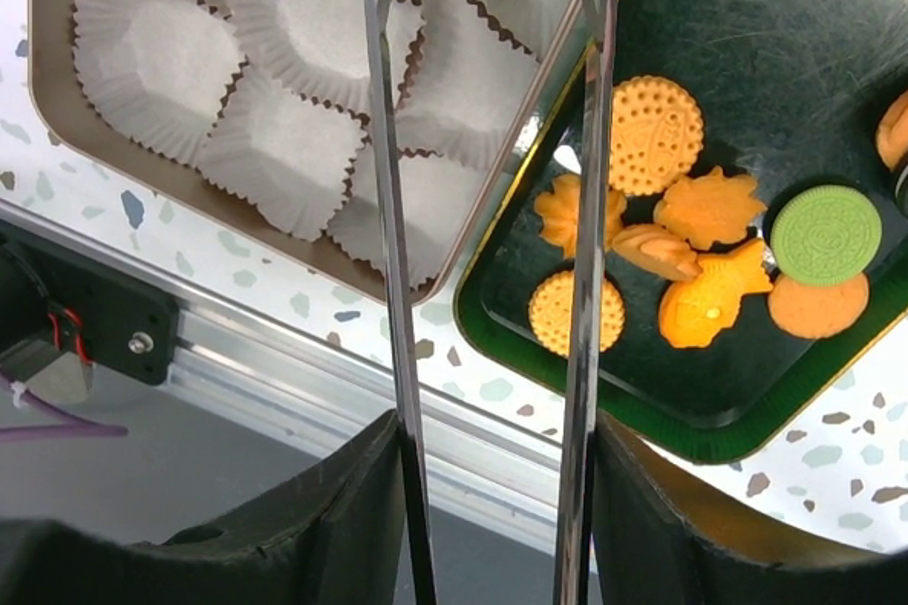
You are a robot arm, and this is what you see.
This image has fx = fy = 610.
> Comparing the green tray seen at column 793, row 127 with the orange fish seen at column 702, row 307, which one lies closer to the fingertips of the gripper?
the orange fish
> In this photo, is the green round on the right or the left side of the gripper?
right
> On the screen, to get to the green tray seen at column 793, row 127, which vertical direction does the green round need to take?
up
